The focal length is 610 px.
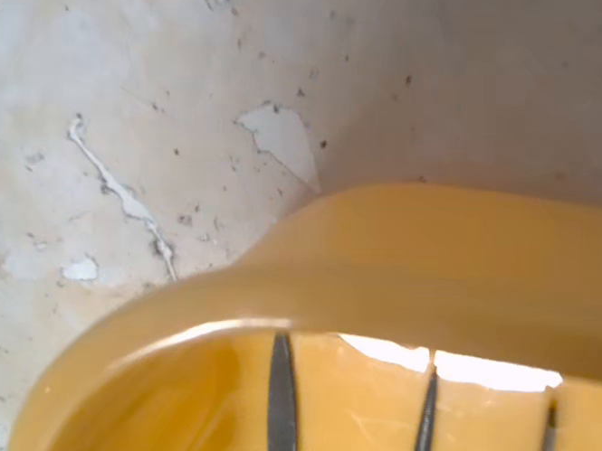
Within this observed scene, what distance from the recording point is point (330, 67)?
117 millimetres

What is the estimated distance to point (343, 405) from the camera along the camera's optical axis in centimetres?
14.0

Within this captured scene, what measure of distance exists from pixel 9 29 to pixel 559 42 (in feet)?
0.363

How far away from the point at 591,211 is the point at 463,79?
3.2 cm

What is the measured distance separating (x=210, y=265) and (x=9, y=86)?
2.28 inches

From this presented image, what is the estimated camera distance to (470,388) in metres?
0.130

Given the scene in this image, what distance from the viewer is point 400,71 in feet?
0.375

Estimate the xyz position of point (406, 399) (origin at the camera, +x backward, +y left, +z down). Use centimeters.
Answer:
(-13.5, -2.4, 3.7)

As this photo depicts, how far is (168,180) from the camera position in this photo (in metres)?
0.136

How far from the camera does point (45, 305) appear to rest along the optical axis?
6.31 inches

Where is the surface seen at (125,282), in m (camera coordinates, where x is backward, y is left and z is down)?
(-0.150, 0.042, 0.013)

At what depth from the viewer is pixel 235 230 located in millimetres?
136

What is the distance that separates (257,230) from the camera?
0.134 meters

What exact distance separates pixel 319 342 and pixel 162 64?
0.065 meters
